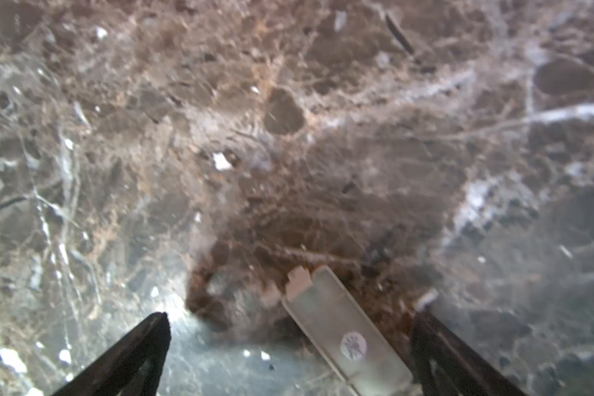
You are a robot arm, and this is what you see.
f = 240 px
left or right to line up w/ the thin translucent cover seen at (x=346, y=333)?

right

